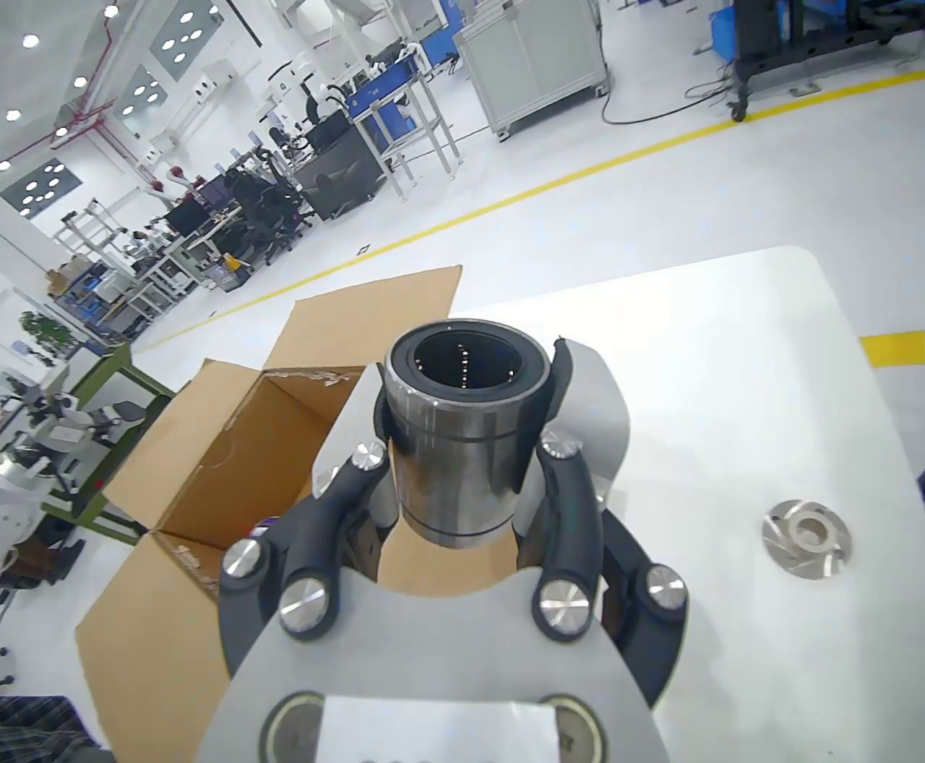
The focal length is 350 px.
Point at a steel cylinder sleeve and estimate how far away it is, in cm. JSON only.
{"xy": [462, 440], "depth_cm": 9.5}
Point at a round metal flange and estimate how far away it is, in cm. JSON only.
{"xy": [806, 538], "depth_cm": 21.8}
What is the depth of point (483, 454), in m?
0.098
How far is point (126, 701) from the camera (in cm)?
23.0
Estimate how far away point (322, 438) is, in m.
0.544
